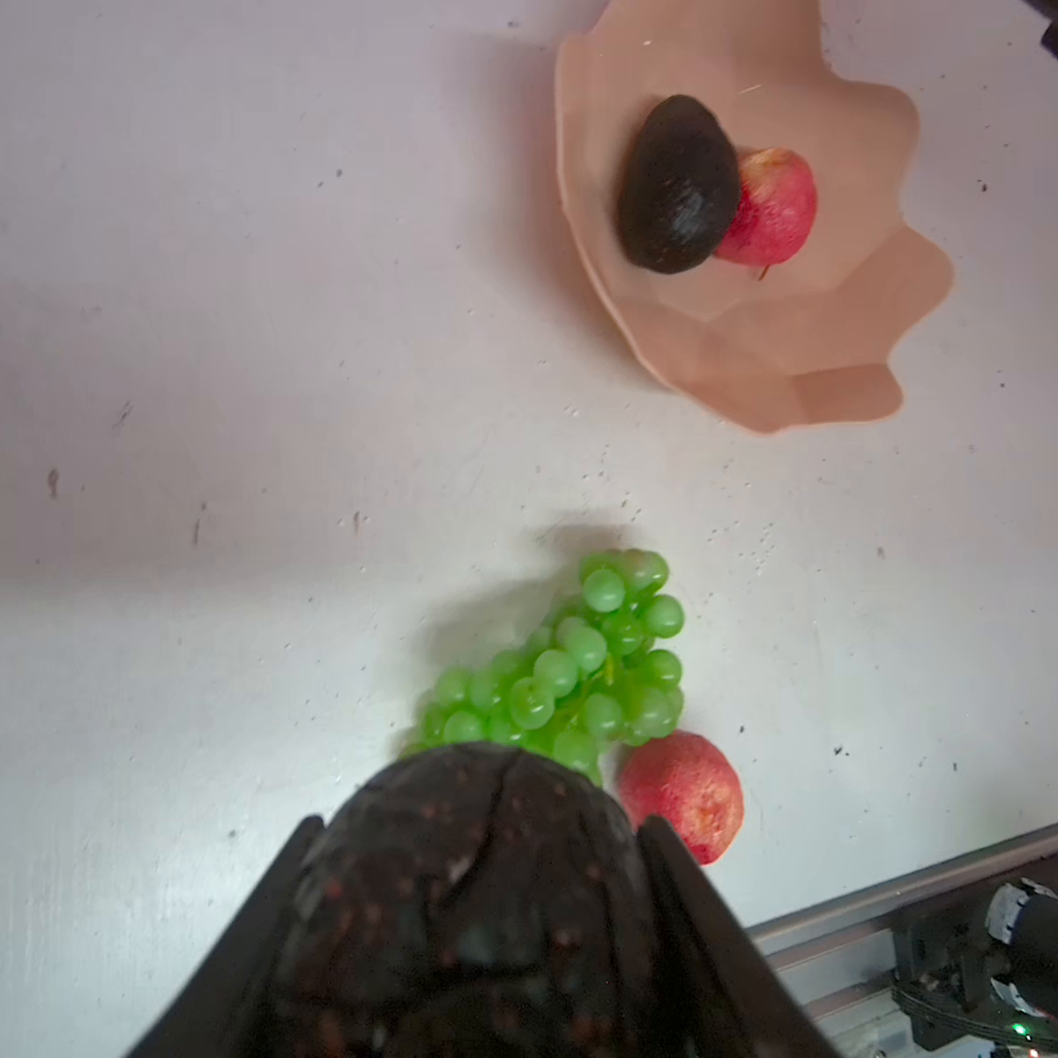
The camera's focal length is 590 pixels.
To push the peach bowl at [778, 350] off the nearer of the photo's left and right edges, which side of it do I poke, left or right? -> Left.
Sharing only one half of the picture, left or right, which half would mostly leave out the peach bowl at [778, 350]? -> Left.
